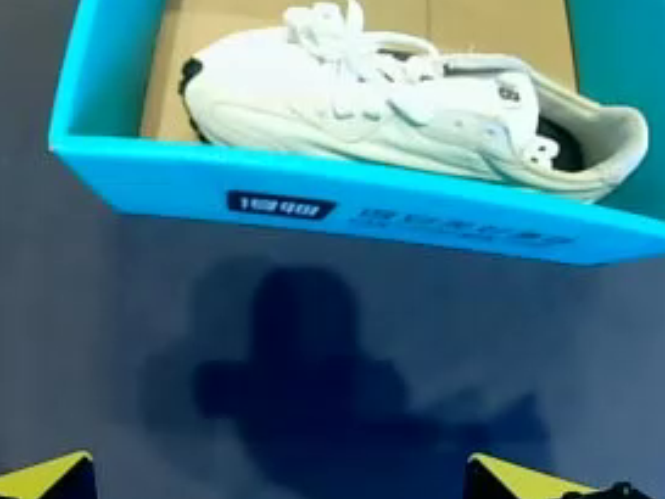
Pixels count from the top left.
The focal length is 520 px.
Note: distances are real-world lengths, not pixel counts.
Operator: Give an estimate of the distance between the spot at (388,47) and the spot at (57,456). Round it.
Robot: 14 inches
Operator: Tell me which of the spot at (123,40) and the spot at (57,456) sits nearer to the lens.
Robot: The spot at (123,40)
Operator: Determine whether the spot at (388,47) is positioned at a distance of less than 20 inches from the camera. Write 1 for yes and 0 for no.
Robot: 1
